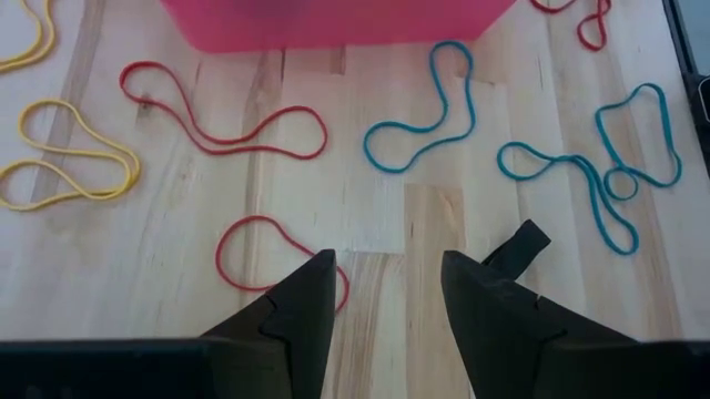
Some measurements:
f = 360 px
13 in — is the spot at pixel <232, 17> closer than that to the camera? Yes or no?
Yes
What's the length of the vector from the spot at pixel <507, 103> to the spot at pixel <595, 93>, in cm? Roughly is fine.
9 cm
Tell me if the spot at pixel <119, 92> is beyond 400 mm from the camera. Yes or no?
No
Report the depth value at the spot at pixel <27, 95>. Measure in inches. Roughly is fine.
8 in
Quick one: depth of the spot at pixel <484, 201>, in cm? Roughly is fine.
25 cm
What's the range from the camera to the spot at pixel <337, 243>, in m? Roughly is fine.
0.23 m
